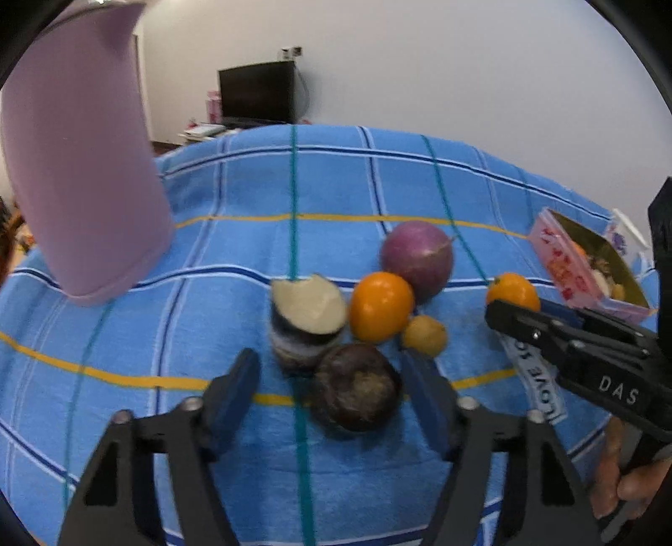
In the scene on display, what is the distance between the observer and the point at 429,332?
0.420 ft

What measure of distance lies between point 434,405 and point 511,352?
0.370 ft

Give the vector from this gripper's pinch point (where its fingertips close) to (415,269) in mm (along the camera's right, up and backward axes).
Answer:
(50, 45, -11)

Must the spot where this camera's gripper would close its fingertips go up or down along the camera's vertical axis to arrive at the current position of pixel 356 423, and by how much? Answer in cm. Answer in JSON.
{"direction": "down", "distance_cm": 2.1}

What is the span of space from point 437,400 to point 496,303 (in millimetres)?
82

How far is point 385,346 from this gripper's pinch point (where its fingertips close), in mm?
35

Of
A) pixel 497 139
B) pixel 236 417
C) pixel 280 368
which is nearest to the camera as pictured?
pixel 236 417

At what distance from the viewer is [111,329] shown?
0.429ft

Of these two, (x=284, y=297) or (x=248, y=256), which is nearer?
(x=284, y=297)

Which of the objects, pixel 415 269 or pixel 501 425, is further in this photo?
pixel 415 269

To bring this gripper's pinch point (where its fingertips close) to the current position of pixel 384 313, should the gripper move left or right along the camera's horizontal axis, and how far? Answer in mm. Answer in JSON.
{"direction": "right", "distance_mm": 28}

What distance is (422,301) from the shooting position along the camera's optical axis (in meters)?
0.16

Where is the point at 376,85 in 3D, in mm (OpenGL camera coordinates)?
(254, 1091, -1054)

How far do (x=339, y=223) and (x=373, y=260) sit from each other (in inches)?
2.04

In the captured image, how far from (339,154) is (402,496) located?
279 mm

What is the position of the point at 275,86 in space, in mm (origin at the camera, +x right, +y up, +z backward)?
(-334, 1258, -1222)

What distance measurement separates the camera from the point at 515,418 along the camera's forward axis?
0.200 ft

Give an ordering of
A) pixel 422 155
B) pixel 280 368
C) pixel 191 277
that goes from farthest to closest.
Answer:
pixel 422 155, pixel 191 277, pixel 280 368

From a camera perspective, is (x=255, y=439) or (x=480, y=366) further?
(x=480, y=366)

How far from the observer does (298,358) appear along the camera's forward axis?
0.371 feet

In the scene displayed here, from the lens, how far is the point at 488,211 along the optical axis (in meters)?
0.25

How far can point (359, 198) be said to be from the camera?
0.23 meters

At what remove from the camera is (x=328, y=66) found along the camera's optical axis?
109.7cm

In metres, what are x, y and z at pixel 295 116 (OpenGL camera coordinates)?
(-0.217, 1.088, -1.369)

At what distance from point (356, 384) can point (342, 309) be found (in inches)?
1.45

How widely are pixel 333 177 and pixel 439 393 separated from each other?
214 millimetres

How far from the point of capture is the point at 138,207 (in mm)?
147
